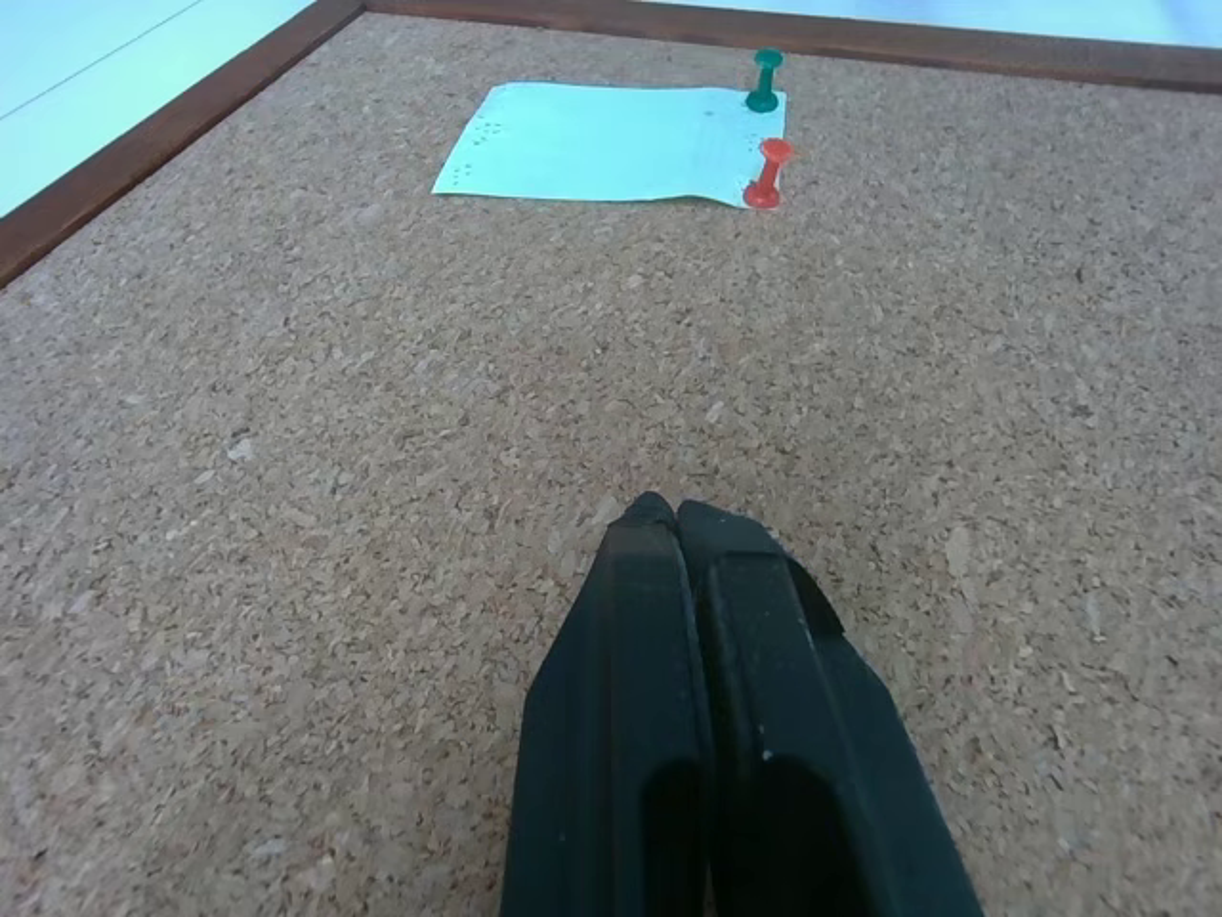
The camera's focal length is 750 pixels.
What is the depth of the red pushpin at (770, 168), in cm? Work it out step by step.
True size ≈ 1.4 cm
Edge pixels: (758, 208), (781, 138)
Size in the image = √((781 - 758)² + (208 - 138)²) = 74 px
Depth = focal length × true size / size in the image = 750 × 1.4 / 74 = 14.2 cm
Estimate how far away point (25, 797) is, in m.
0.090
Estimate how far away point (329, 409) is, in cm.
12.6
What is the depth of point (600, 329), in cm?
13.4
